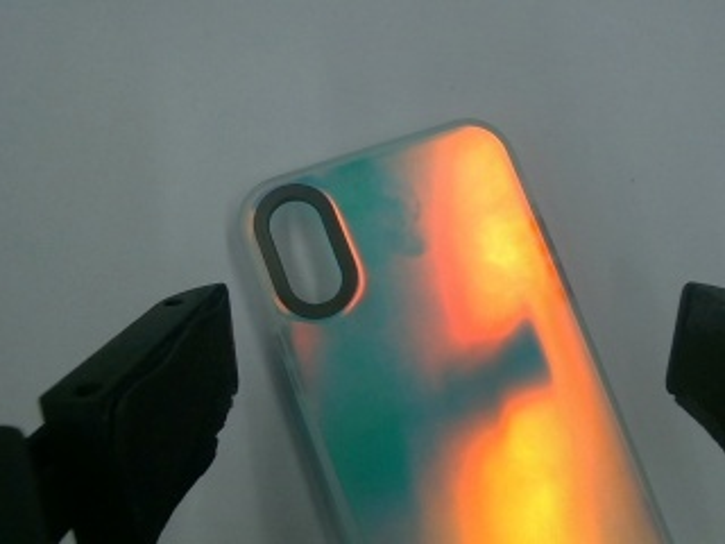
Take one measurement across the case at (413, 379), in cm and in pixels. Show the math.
Actual size ≈ 8.3 cm
Opposite edges: (291, 422), (580, 322)
Apparent size = sqrt((580 - 291)^2 + (422 - 322)^2) = 306 px
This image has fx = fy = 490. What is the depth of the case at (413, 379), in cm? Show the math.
Depth = focal length * actual size / apparent size = 490 * 8.3 / 306 = 13.3 cm
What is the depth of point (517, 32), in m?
0.15
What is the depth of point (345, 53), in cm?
13.7
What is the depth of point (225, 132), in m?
0.13
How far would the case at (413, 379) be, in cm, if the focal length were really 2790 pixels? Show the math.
Depth = focal length * actual size / apparent size = 2790 * 8.3 / 306 = 75.7 cm
